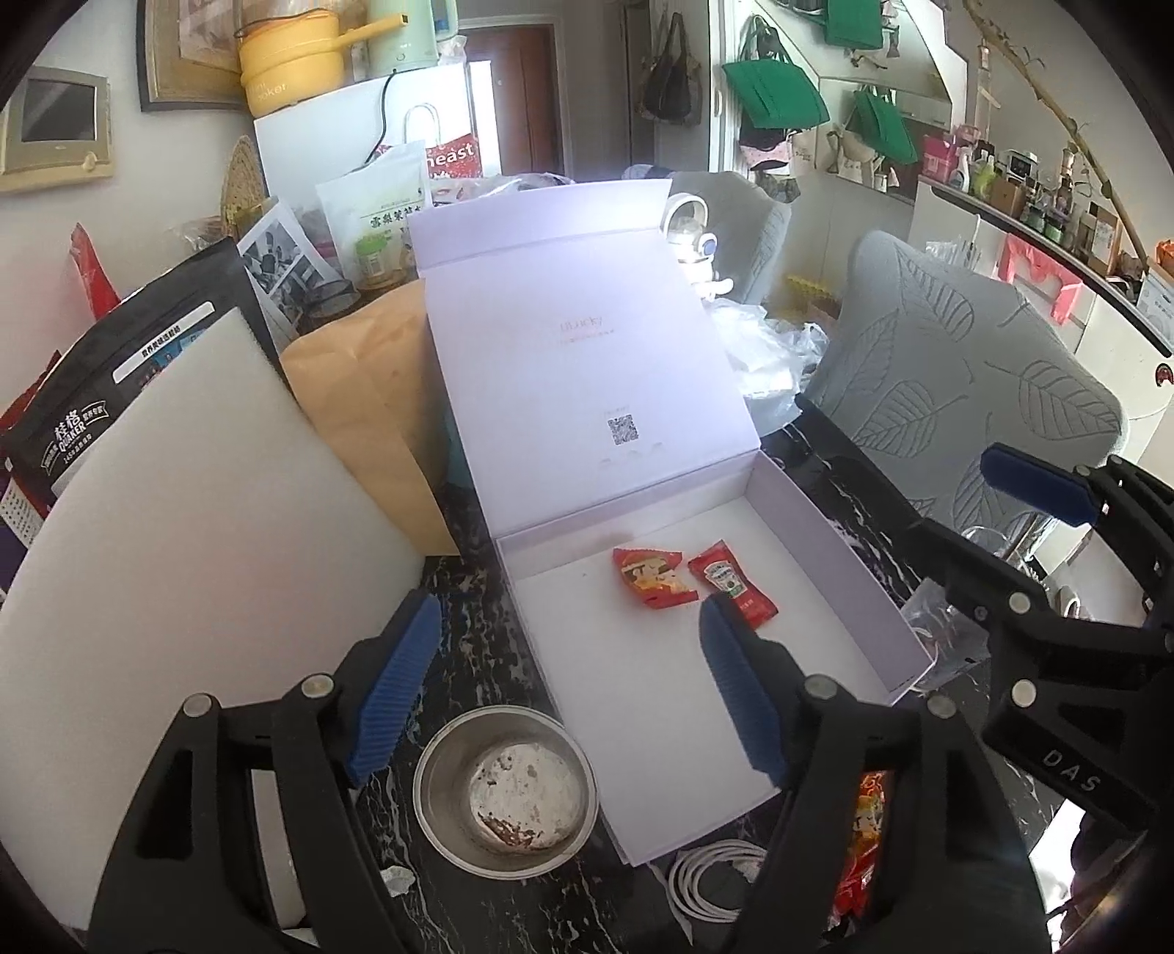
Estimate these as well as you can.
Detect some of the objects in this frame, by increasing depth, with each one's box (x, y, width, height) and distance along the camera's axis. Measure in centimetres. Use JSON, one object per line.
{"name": "metal bowl", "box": [413, 706, 185, 174], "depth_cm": 22.5}
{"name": "brown paper bag", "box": [281, 281, 176, 275], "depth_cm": 23.5}
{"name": "red snack packet", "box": [613, 548, 86, 61], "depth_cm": 30.2}
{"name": "red snack packet", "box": [688, 541, 90, 88], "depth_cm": 32.4}
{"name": "white cardboard box", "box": [411, 181, 519, 683], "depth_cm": 32.4}
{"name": "clear plastic bag", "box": [705, 299, 123, 137], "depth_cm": 36.3}
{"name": "white food pouch", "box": [316, 142, 118, 148], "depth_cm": 48.8}
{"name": "gray chair", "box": [671, 172, 120, 133], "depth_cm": 53.9}
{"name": "clear plastic bag", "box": [431, 172, 143, 33], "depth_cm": 72.0}

